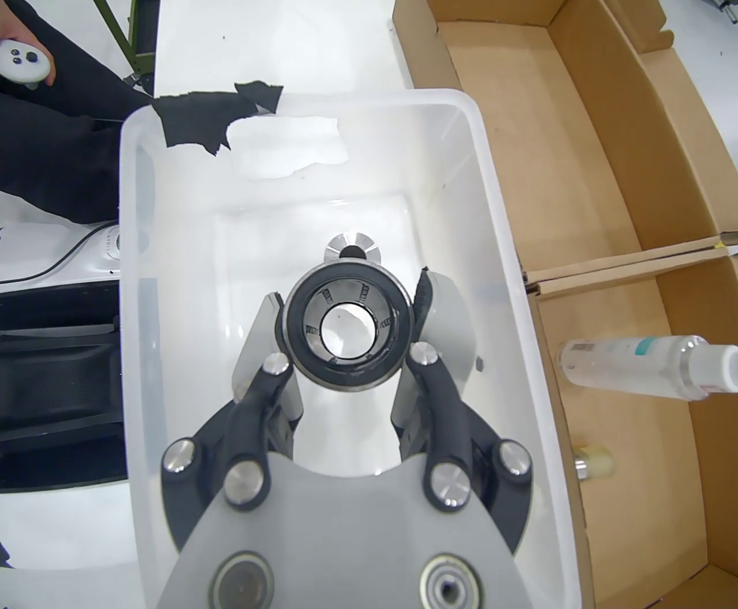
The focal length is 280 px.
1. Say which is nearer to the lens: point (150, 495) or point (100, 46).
Point (150, 495) sits closer.
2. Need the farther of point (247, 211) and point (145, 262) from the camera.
Point (247, 211) is the more distant one.
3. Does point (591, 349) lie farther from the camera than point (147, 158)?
Yes
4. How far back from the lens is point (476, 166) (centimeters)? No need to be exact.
It's roughly 15 cm from the lens.
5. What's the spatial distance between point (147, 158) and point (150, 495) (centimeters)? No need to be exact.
That's roughly 17 cm.
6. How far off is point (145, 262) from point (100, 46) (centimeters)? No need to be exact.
~144 cm
